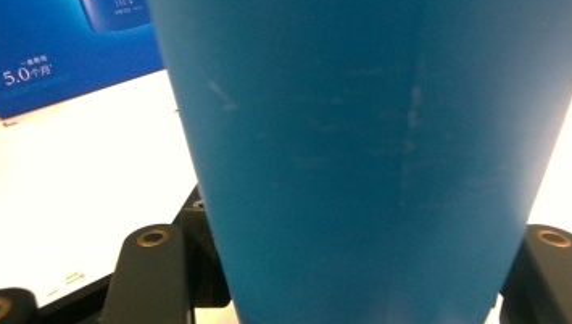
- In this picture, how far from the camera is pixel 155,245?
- Around 7.3 centimetres
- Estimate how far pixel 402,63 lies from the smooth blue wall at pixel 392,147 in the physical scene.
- Around 1.0 centimetres
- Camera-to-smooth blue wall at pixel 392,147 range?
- Around 3.9 centimetres
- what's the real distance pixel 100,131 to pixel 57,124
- Around 4.2 centimetres
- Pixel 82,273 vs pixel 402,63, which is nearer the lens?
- Pixel 402,63
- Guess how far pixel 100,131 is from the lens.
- Around 26.4 centimetres
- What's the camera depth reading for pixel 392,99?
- Around 3.6 centimetres
